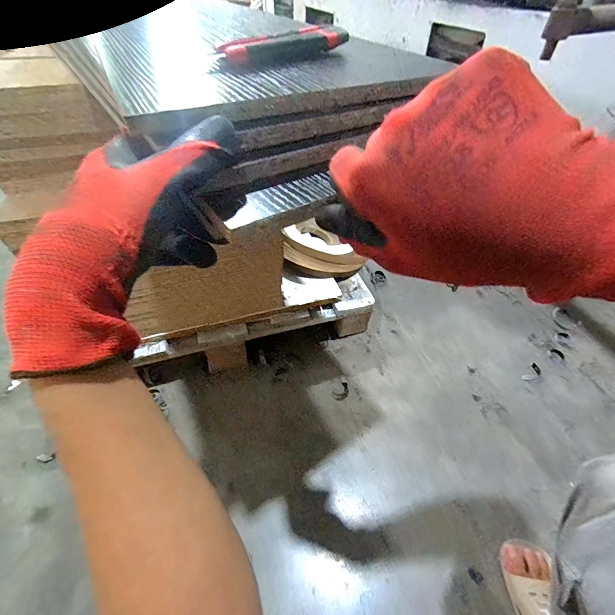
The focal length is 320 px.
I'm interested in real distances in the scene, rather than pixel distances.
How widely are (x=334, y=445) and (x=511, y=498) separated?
0.350 m

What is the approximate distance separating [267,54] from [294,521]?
2.310 ft

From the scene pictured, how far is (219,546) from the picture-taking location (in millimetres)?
201

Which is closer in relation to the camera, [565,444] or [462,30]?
[565,444]

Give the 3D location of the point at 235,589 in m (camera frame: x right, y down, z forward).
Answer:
(-0.045, 0.177, 0.198)

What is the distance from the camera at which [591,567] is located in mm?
262

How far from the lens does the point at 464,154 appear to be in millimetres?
125

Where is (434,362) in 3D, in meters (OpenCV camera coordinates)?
(0.331, 0.142, 0.820)

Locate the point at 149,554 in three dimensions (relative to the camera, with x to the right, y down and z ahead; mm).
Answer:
(-84, 132, 169)

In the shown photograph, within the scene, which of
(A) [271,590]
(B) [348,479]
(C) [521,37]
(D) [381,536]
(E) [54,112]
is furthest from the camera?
(C) [521,37]

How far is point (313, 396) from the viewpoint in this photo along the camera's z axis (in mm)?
758

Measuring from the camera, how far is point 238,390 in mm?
765

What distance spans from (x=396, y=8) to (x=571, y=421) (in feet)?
6.703

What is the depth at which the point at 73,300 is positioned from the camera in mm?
148

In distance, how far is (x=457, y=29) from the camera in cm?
137.5

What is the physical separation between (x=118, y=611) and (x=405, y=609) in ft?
1.799

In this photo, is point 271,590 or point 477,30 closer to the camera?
point 271,590

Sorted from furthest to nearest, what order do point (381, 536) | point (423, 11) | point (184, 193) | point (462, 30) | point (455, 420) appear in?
point (423, 11)
point (462, 30)
point (455, 420)
point (381, 536)
point (184, 193)

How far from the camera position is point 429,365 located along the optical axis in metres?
0.814

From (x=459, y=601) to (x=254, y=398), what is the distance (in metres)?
0.520

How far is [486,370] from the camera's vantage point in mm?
798

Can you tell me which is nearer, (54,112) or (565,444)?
(54,112)

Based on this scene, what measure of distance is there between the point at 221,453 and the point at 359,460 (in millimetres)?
295
